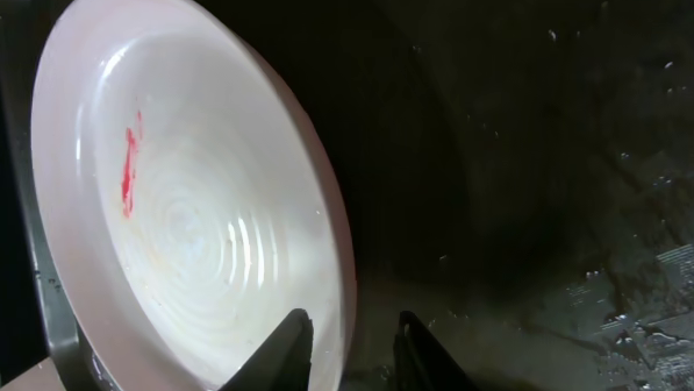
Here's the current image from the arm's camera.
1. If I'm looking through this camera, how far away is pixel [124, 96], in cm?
16.1 cm
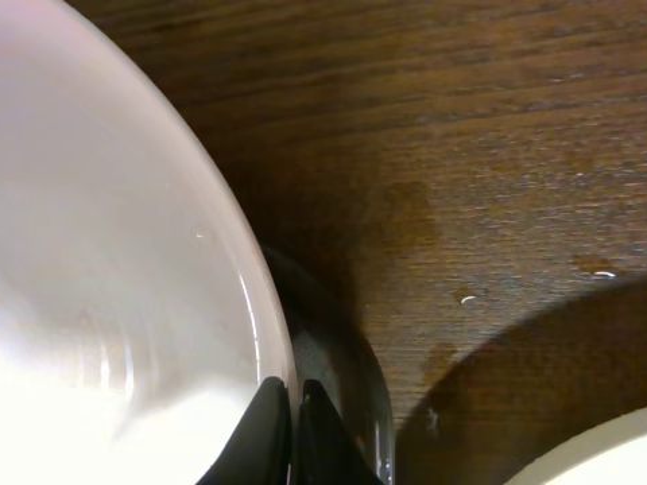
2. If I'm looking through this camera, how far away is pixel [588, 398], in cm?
11.2 cm
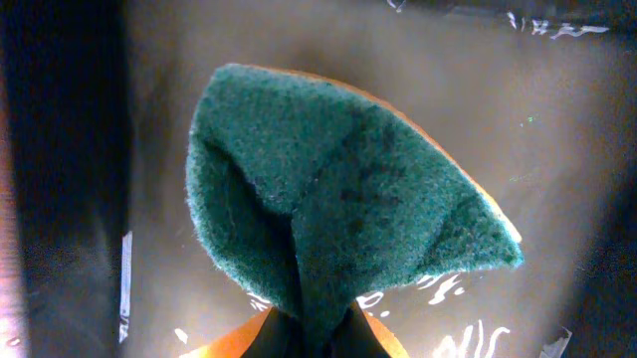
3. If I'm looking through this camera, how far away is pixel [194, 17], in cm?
9.9 cm
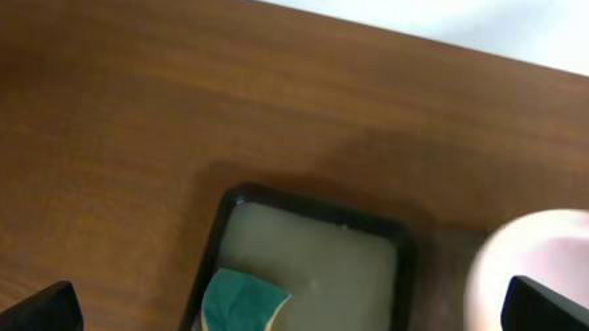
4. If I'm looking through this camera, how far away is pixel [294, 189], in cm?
45.6 cm
